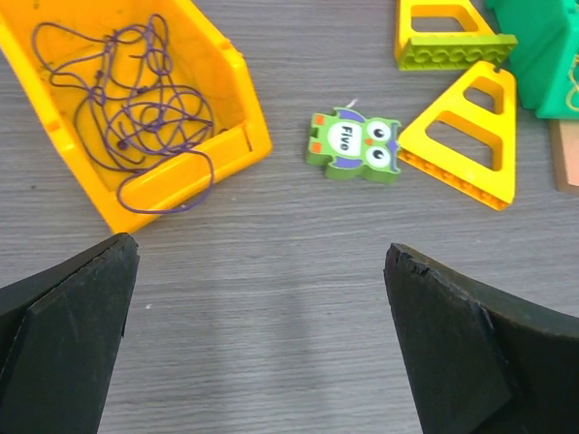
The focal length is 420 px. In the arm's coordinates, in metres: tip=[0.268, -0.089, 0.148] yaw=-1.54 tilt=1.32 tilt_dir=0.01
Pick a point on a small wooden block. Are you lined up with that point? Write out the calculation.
Small wooden block: at (572, 148)
Going straight down, the gripper lands at: (244, 322)
Offset right in the picture ≈ 0.262 m
Offset up in the picture ≈ 0.137 m
Picture right, in the arm's axes = (cos(yaw), sin(yaw)) = (cos(-1.54), sin(-1.54)) = (0.031, -1.000)
Picture up, in the arm's axes = (-sin(yaw), cos(yaw)) = (1.000, 0.031)
Move = offset right * picture right + offset up * picture up = 0.262 * (0.031, -1.000) + 0.137 * (1.000, 0.031) = (0.145, -0.258) m
New position = tip + move = (0.268, -0.089) + (0.145, -0.258) = (0.413, -0.347) m
Distance to move = sqrt(0.145^2 + (-0.258)^2) = 0.296 m
Lined up (within 0.02 m)? 0.296 >= 0.02, so no
